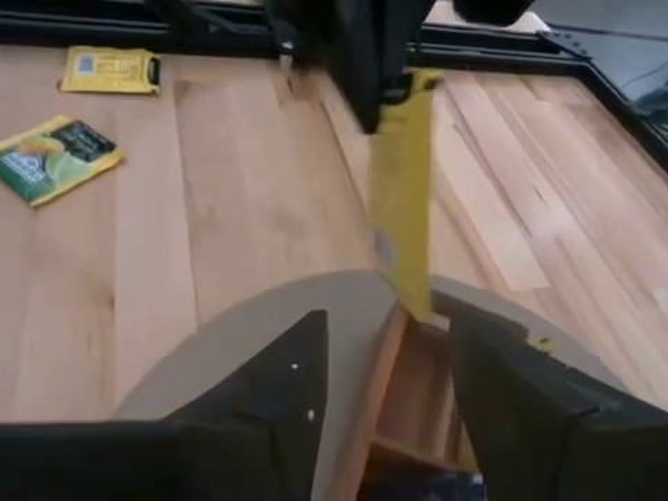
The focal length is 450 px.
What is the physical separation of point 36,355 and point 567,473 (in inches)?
10.69

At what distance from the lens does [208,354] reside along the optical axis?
26.7cm

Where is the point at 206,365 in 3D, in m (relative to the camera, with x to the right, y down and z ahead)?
(-0.073, 0.066, 0.263)

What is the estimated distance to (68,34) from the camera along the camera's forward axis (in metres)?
0.41

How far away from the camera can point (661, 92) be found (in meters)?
2.67

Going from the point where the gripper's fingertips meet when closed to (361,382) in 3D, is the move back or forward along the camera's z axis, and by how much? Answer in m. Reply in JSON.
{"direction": "forward", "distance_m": 0.166}

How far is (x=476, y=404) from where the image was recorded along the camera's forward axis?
88 mm

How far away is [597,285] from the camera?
36.9cm

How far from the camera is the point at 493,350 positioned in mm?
81

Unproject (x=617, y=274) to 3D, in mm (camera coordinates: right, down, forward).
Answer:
(248, 21, 383)

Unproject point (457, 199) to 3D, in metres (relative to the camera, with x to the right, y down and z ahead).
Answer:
(0.110, -0.045, 0.399)

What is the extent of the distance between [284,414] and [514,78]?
606 millimetres

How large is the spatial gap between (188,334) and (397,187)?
17.9cm

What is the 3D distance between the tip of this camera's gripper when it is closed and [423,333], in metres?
0.17

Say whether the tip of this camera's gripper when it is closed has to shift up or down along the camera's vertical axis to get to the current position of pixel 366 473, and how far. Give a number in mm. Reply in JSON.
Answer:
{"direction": "down", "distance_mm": 91}

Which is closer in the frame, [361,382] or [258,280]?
[361,382]

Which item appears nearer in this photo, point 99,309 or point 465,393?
point 465,393

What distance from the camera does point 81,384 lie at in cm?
24.4

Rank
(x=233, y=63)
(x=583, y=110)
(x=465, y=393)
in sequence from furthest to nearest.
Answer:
(x=583, y=110)
(x=233, y=63)
(x=465, y=393)

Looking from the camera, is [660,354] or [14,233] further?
[660,354]

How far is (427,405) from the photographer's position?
264 mm

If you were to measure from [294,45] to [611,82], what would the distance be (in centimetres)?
42.6

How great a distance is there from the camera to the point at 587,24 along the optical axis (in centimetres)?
311.5

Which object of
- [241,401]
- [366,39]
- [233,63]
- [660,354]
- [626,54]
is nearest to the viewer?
[241,401]

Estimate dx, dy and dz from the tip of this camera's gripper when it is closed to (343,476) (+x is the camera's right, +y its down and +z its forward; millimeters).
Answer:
(-10, 82, 92)

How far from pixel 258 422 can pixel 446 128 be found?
0.45 meters

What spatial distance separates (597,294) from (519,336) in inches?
6.78
